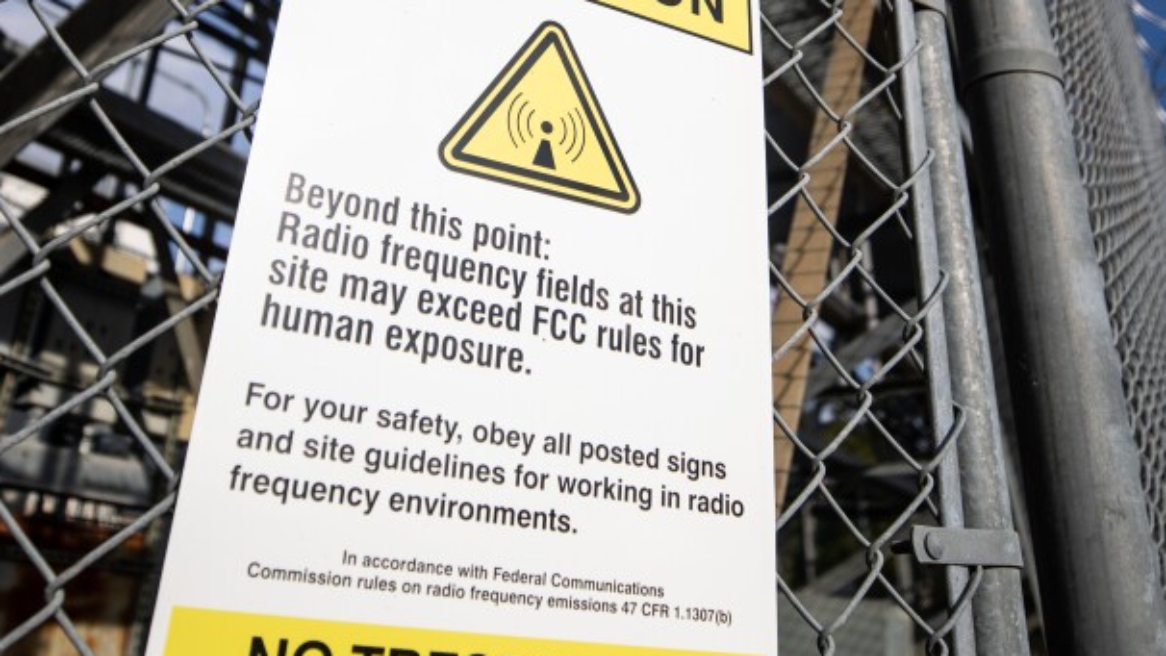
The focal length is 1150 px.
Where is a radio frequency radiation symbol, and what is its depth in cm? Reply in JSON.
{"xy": [543, 129], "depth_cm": 62.9}
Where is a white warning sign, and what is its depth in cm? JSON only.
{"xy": [487, 349], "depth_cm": 57.6}
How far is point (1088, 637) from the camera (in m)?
0.699
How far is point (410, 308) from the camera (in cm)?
56.4
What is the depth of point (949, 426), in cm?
70.4
